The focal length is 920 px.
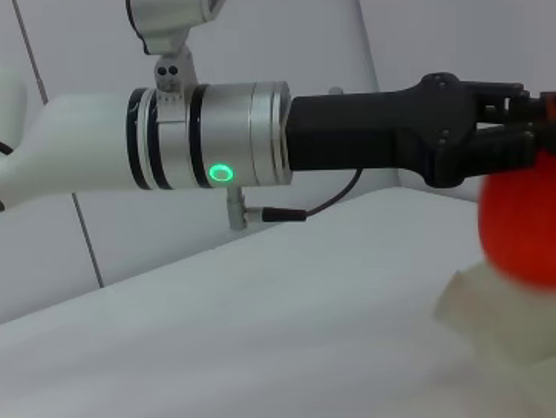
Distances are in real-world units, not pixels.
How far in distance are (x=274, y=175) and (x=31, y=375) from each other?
1.106ft

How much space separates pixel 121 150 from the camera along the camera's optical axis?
48.3 cm

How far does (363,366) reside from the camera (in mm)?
599

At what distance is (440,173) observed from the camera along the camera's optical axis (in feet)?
1.473

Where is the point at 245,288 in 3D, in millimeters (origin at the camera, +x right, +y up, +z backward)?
(-28, -69, -800)

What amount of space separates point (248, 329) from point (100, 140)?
26.3 centimetres

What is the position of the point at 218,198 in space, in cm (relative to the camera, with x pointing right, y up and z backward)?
(-6.1, 1.1, -94.7)

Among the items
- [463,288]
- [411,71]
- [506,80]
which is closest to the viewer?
[463,288]

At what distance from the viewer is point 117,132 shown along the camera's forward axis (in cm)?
48.3

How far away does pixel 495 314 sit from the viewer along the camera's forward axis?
0.530 metres

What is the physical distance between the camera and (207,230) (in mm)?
949

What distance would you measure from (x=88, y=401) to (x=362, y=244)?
0.306 m

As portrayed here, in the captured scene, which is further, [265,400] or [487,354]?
[265,400]

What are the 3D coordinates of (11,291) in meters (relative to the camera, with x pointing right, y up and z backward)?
(-0.255, -0.079, -0.881)

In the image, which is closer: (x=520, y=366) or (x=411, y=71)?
(x=520, y=366)

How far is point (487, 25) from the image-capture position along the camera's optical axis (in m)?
0.780

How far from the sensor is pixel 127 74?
2.912ft

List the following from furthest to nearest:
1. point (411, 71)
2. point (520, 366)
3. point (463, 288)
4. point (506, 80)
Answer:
point (411, 71)
point (506, 80)
point (463, 288)
point (520, 366)

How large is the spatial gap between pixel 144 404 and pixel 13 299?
0.315m

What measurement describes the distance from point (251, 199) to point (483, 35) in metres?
0.296

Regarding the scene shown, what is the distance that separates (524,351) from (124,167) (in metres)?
0.235

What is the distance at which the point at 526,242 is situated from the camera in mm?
470

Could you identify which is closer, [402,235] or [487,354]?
[487,354]
